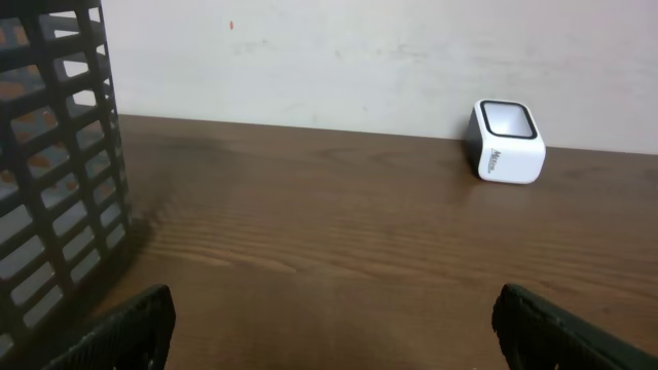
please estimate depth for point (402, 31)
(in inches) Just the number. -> 19.8
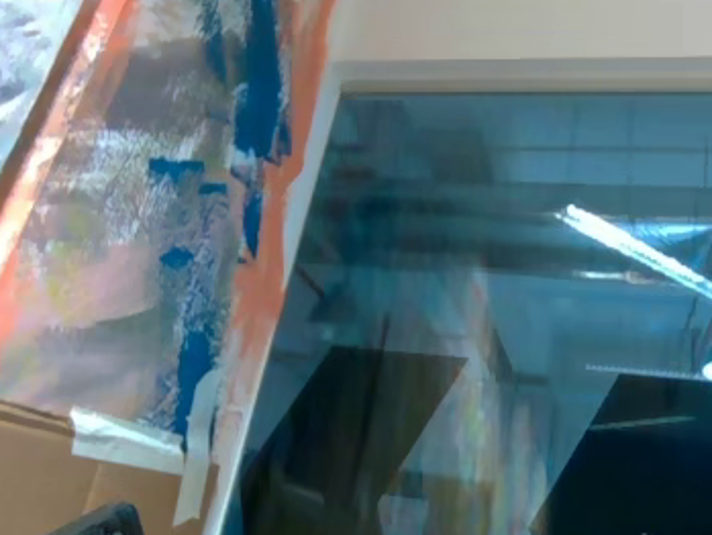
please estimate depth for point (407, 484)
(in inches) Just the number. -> 35.0
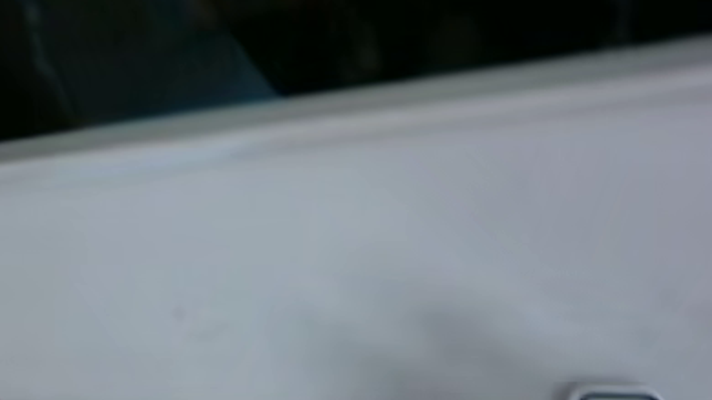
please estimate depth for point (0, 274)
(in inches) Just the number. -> 24.5
